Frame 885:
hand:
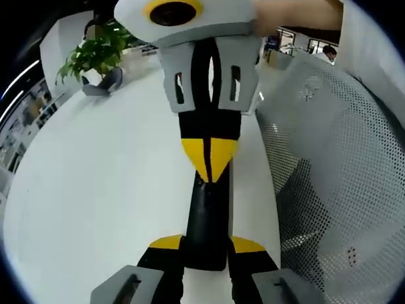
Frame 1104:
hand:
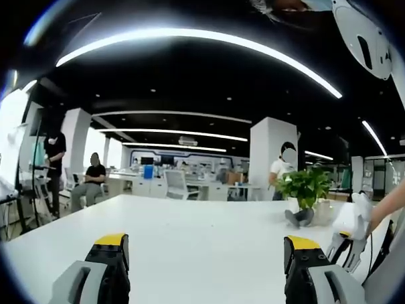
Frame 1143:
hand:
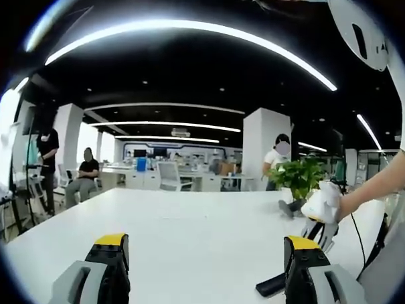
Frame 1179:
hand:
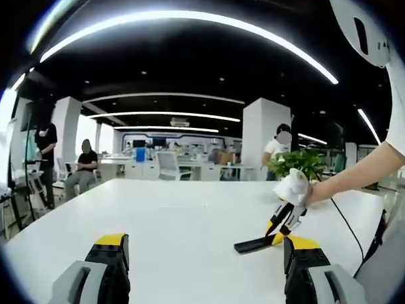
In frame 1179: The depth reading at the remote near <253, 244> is 28.8 centimetres.
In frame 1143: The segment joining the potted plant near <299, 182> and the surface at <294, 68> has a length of 219.3 centimetres.
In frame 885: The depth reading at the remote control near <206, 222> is 11.9 centimetres.
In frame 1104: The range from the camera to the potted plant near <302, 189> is 58.9 centimetres.
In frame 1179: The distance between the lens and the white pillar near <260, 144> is 287.3 centimetres.
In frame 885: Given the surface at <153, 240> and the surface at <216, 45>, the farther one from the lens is the surface at <153, 240>.
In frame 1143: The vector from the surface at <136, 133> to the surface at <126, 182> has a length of 257.7 centimetres.
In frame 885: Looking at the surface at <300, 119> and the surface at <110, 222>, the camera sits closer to the surface at <110, 222>.
